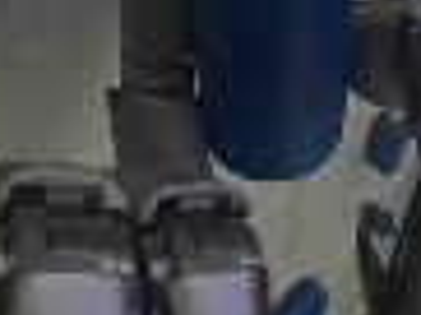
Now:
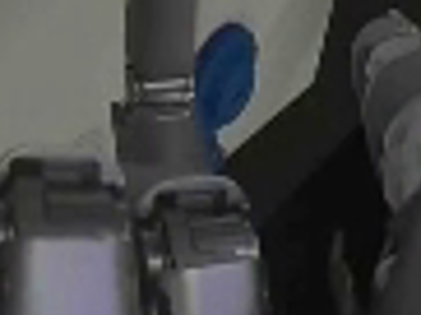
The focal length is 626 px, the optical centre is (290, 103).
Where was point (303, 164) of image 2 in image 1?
out of view
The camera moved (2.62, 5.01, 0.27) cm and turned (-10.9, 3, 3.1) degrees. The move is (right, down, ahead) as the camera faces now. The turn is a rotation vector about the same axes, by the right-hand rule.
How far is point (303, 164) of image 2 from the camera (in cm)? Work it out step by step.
Same point in image 1: out of view, so can't triangulate
Depth by eye: about 60.1 cm
